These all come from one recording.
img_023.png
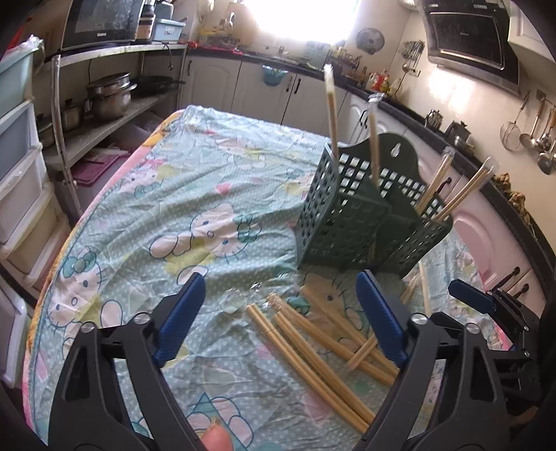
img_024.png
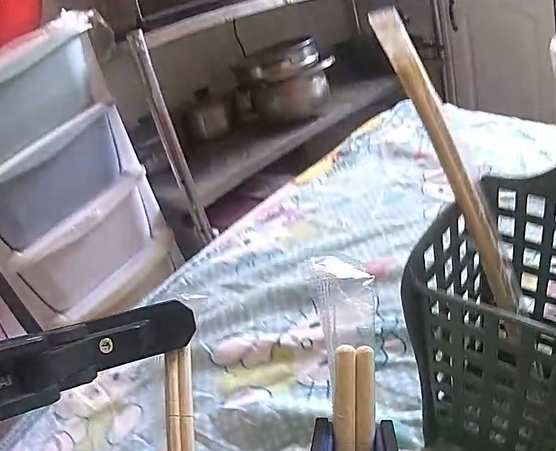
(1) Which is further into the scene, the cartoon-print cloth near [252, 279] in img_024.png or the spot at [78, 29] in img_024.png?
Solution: The spot at [78, 29] in img_024.png.
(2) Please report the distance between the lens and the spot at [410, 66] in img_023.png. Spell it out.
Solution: One hundred twenty-nine centimetres.
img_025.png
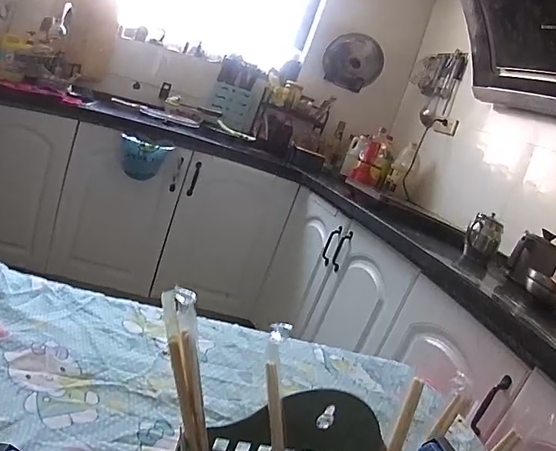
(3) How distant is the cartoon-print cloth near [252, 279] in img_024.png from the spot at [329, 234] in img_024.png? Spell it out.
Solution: Eight centimetres.
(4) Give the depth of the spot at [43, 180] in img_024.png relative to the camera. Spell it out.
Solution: Seventy-three centimetres.
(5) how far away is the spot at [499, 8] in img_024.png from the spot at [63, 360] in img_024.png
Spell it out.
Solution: One hundred sixty-six centimetres.
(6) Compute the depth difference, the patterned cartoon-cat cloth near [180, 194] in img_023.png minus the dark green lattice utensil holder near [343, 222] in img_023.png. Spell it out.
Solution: Seven centimetres.
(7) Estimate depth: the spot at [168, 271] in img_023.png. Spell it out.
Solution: Nineteen centimetres.
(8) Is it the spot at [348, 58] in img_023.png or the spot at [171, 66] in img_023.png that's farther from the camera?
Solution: The spot at [348, 58] in img_023.png.
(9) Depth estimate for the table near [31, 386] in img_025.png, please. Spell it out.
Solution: Thirty-eight centimetres.
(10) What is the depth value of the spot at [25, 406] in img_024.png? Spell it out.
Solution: Ten centimetres.
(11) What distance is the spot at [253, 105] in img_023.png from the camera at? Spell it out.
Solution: One hundred forty-four centimetres.
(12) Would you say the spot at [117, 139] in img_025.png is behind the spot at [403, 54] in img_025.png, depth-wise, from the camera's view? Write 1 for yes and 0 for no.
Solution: 0
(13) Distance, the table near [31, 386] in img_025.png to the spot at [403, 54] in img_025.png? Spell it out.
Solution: Two hundred thirty-four centimetres.
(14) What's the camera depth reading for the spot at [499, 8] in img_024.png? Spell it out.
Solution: One hundred thirty-three centimetres.
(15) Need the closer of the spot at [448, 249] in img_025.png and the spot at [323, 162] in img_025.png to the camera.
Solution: The spot at [448, 249] in img_025.png.
